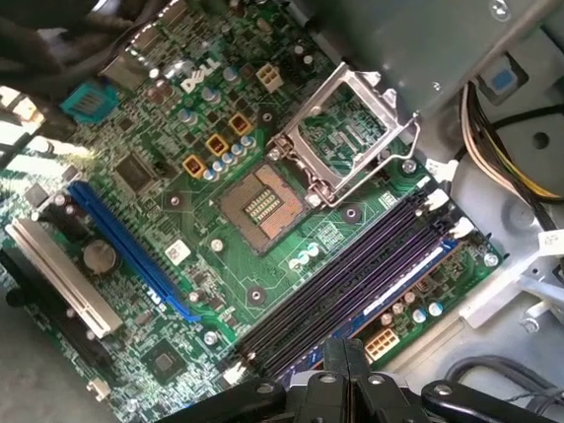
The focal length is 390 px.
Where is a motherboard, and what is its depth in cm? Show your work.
Pixel: (246, 214)
Edges: (76, 369), (383, 89)
Apparent span = √((383 − 76)² + (369 − 89)²) = 416 px
Physical span ≈ 25.0 cm
Distance = focal length × physical span / apparent span = 390 × 25.0 / 416 = 23.4 cm
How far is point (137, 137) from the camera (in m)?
0.235
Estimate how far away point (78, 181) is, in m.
0.229
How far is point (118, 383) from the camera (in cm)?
24.3
